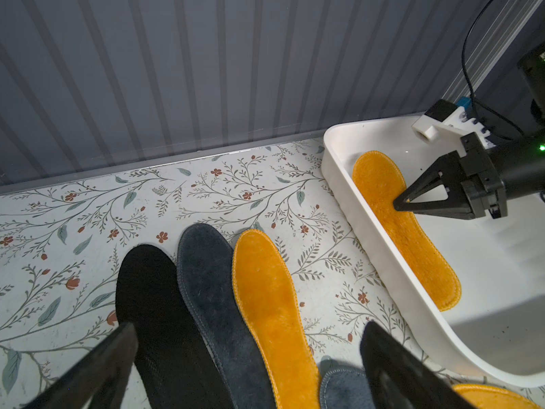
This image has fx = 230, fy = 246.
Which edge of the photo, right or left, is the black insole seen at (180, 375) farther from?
right
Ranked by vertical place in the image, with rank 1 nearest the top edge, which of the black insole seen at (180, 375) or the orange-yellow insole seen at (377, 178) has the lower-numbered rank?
the orange-yellow insole
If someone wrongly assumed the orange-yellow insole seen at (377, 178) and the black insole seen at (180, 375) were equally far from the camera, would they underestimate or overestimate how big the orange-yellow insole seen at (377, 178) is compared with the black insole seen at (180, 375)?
underestimate
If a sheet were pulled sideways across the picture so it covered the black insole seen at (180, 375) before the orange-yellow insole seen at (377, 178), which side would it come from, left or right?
left
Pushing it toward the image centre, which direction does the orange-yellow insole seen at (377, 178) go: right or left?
left
